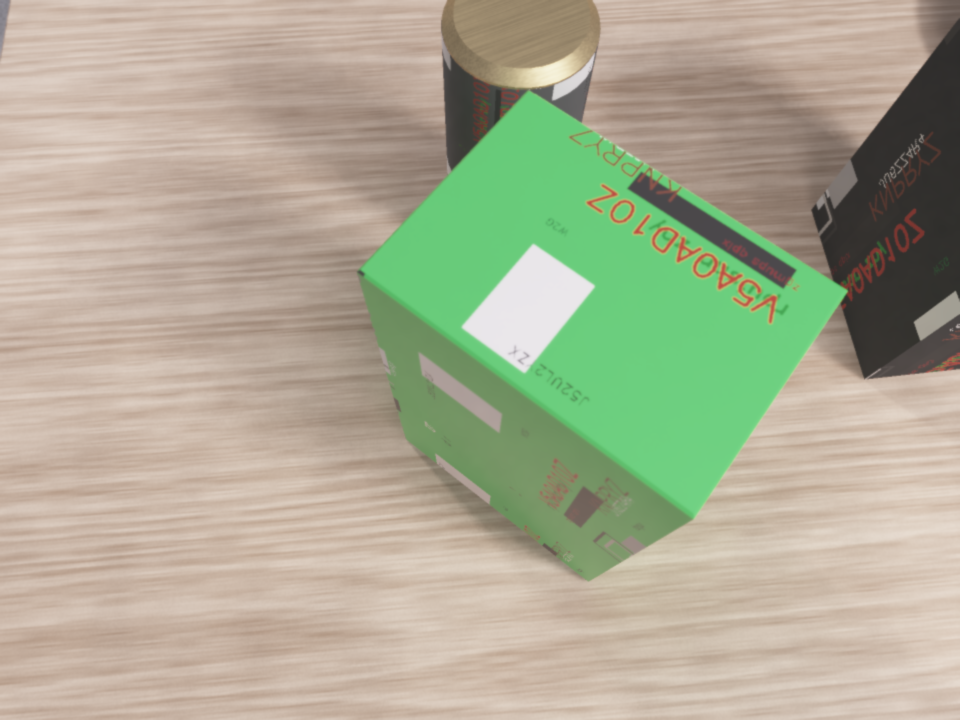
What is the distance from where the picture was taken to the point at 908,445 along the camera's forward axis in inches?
13.36

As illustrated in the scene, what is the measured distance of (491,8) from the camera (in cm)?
25.1

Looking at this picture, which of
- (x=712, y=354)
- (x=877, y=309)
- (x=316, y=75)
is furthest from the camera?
(x=316, y=75)

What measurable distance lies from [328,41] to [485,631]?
313mm

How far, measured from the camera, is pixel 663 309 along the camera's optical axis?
18.5 centimetres

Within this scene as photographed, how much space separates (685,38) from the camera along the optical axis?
0.420 m

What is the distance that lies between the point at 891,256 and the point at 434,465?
21.1cm

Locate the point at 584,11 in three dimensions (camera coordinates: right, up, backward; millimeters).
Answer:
(34, 114, -252)

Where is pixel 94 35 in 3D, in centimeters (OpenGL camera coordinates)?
(-20.8, 17.5, -41.5)

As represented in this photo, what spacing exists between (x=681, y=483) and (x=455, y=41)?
16.1cm

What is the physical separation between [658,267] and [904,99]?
0.183 metres

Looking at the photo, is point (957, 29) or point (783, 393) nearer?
point (957, 29)

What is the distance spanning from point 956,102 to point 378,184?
0.246 meters

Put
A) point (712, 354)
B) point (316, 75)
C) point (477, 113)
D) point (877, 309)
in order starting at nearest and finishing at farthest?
point (712, 354) → point (477, 113) → point (877, 309) → point (316, 75)

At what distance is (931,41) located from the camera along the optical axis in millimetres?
421

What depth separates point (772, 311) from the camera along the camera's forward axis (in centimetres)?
18.5

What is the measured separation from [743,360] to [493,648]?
180mm

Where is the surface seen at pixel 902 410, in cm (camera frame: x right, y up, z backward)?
(19.0, -2.3, -34.5)

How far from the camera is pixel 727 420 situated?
0.176 metres

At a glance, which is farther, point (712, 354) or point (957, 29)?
point (957, 29)

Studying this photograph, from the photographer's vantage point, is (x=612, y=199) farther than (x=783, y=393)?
No

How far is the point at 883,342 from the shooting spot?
0.331 metres

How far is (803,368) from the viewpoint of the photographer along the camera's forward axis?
1.153ft
